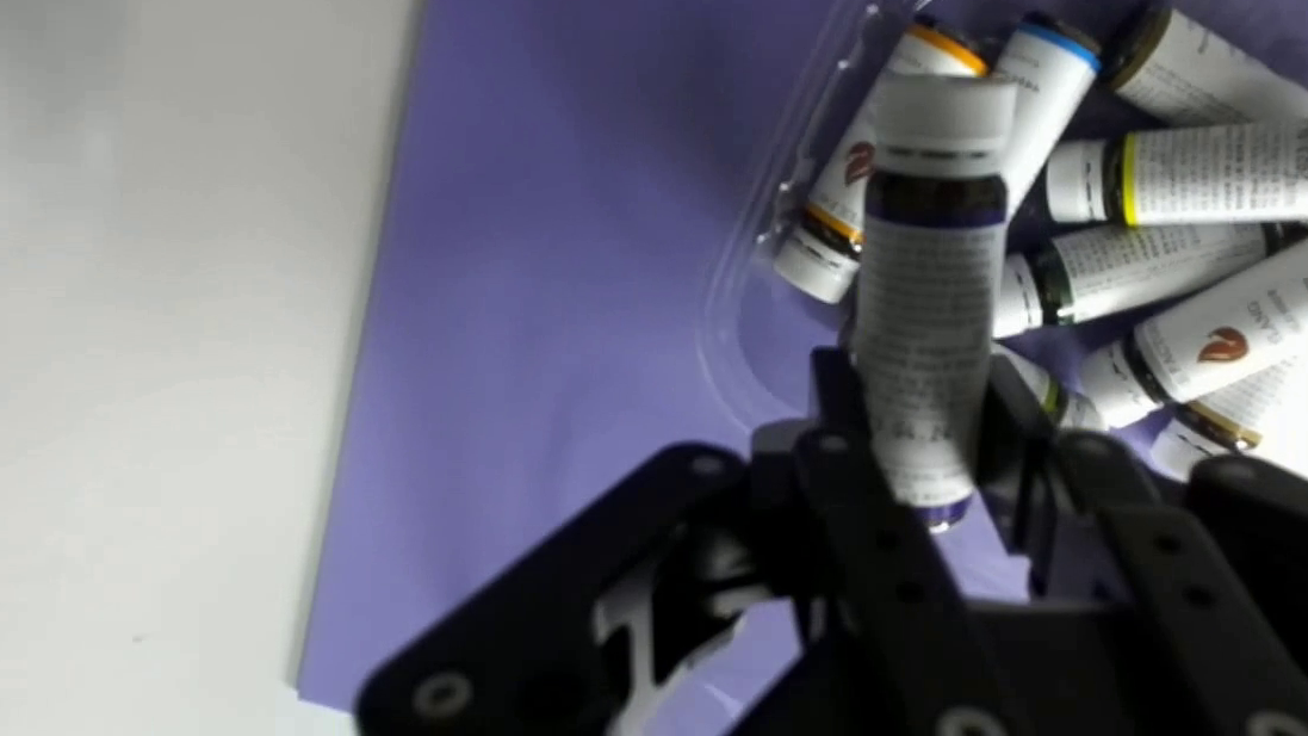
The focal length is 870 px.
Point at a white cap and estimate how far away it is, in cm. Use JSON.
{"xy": [1072, 171], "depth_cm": 23.1}
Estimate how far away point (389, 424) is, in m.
0.283
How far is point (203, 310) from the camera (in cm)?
27.7
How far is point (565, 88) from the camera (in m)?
0.252
